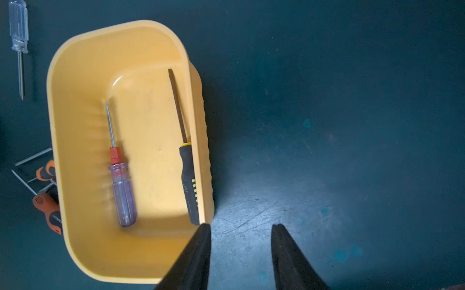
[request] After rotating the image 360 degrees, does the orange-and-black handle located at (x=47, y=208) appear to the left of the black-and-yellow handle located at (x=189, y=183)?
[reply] Yes
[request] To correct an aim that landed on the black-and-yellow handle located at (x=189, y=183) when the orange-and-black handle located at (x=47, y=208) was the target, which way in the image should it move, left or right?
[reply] Left
